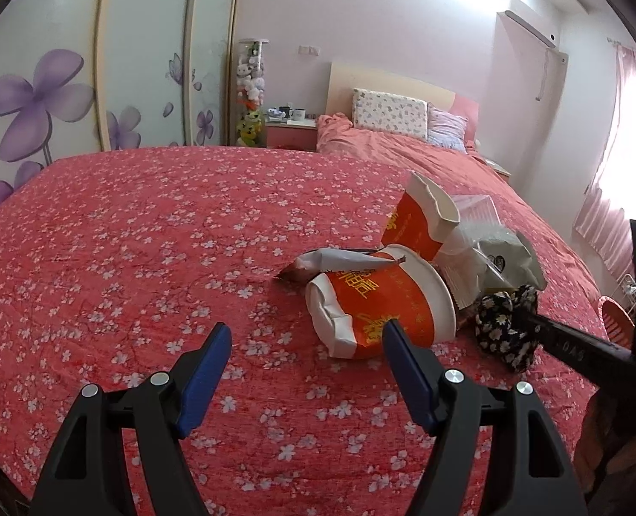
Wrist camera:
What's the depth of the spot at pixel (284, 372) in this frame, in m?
0.15 m.
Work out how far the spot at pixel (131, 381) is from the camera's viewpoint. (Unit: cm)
12 cm.
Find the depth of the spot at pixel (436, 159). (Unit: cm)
160 cm.
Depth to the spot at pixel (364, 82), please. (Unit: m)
1.85 m.
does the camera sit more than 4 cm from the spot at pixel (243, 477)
Yes.
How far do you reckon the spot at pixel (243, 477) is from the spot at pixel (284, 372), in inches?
3 in.
